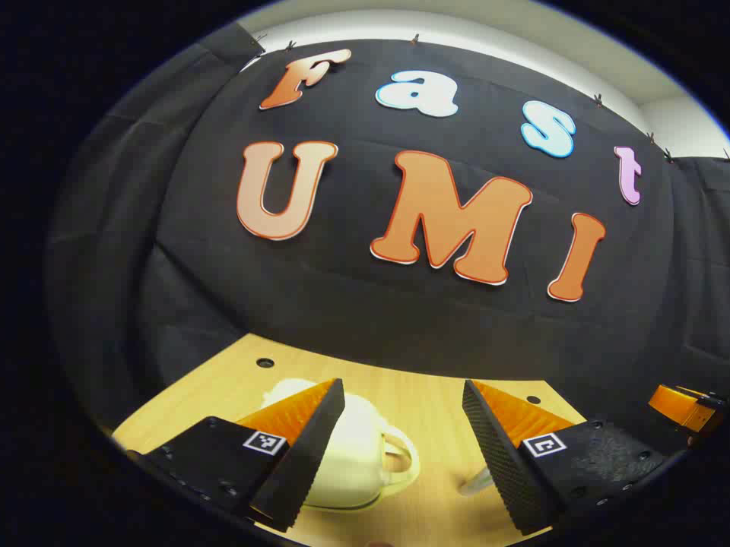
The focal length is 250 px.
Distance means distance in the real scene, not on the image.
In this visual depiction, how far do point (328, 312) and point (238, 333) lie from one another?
42.5 centimetres

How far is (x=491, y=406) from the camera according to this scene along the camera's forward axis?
99mm

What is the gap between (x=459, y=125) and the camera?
488mm

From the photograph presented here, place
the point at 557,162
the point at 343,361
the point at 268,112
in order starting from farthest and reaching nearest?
the point at 343,361 > the point at 268,112 > the point at 557,162

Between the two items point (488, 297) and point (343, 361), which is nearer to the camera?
point (488, 297)

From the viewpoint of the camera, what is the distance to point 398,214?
583mm

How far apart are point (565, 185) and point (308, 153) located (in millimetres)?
715

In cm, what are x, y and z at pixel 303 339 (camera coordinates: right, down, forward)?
(-21.1, 24.6, 76.4)

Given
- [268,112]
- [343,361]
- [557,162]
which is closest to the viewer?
[557,162]

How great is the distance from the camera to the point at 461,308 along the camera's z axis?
2.056 ft

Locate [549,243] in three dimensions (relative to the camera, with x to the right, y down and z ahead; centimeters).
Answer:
(49.9, -9.9, 52.3)

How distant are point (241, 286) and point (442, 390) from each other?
29.84 inches

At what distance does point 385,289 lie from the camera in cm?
65.6

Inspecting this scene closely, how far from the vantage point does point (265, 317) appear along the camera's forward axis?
76.9 cm

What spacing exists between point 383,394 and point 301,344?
0.330 metres

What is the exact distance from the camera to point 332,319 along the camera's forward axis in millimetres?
717

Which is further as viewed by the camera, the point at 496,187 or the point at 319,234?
the point at 319,234

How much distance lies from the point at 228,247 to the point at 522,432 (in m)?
0.854

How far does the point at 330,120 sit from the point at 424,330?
73.5cm

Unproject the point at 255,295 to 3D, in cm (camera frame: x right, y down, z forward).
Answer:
(-36.5, 8.1, 74.9)

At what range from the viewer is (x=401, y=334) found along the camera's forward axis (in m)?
0.689

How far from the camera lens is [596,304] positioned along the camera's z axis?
1.737 ft

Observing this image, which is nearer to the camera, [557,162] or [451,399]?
[557,162]
